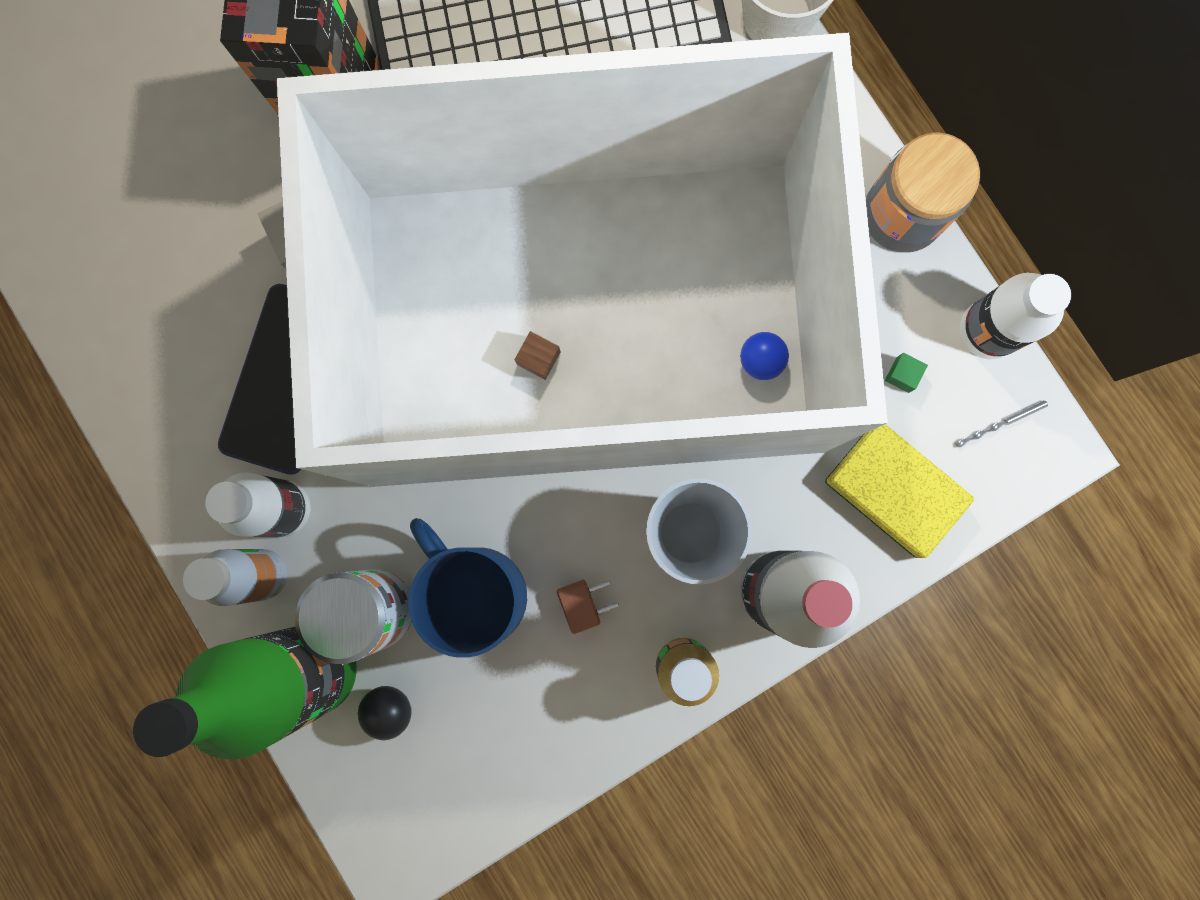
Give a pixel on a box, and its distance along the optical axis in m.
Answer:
(294,40), 0.774 m

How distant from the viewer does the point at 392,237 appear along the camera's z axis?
93.8 centimetres

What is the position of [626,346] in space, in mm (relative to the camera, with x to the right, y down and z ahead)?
(22, -88, 926)

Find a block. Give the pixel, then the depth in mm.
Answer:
[906,372], 900 mm

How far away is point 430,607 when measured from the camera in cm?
90.2

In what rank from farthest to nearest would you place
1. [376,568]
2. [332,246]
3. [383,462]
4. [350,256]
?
[376,568], [350,256], [332,246], [383,462]

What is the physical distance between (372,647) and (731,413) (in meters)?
0.349

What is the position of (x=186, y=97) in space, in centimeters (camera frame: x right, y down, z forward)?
(-36.1, -30.8, 95.5)

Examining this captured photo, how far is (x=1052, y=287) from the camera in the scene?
0.798m

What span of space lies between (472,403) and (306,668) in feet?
0.867

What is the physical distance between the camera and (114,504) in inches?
61.52

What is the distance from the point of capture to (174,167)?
0.950 meters

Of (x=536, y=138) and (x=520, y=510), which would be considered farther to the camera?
(x=520, y=510)

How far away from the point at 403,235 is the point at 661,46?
0.896 ft

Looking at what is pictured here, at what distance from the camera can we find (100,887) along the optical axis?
1.516 meters

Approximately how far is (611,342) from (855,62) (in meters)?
0.903

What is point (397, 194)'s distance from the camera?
0.937 meters

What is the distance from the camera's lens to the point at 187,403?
0.931 meters

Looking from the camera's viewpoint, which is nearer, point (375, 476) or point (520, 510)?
point (375, 476)
